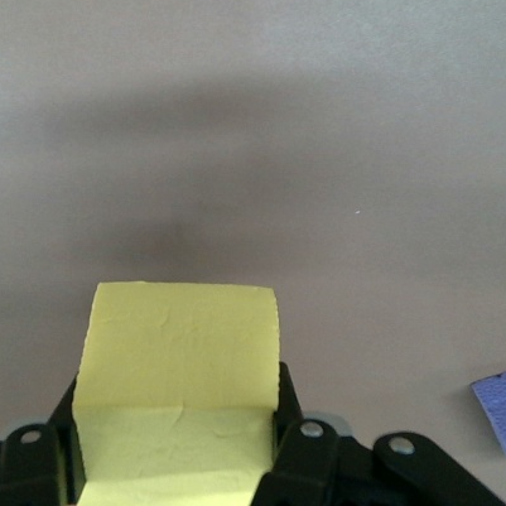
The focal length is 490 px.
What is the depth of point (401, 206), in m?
0.31
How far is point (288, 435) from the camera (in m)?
0.11
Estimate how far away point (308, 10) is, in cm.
28.8
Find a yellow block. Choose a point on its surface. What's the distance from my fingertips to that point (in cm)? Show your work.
Where the fingertips would meet: pixel (183, 382), depth ≈ 16.4 cm
Yellow block: pixel (176, 399), depth ≈ 12.2 cm
Ahead = object depth - fingertip depth = 12.2 - 16.4 = -4.2 cm
Right of the fingertips ≈ 0.1 cm
Down from the fingertips ≈ -1.1 cm
Distance = sqrt(ahead^2 + right^2 + down^2) = sqrt((-4.2)^2 + 0.1^2 + (-1.1)^2) = 4.3 cm
